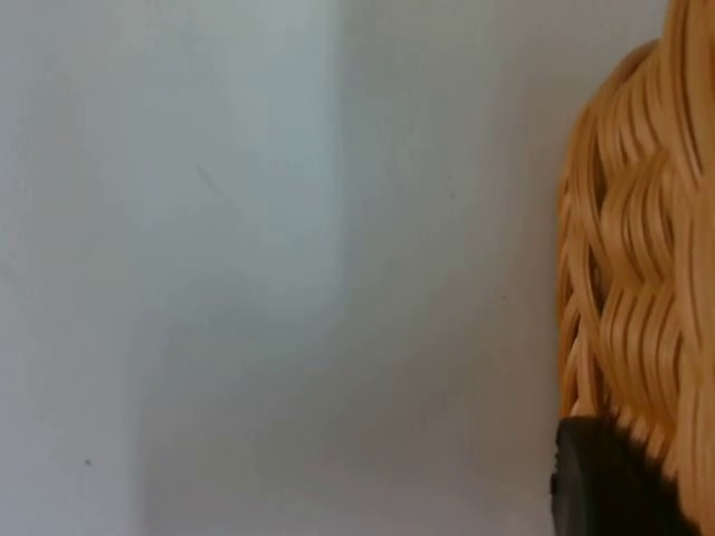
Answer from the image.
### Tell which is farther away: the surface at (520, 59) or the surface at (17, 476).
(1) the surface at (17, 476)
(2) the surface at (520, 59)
(2)

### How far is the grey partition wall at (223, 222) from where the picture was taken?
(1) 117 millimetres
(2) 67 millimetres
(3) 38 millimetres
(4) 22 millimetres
(1)

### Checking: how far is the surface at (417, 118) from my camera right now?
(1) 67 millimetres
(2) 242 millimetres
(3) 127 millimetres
(3)

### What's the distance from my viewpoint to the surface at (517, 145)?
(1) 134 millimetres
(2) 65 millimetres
(1)

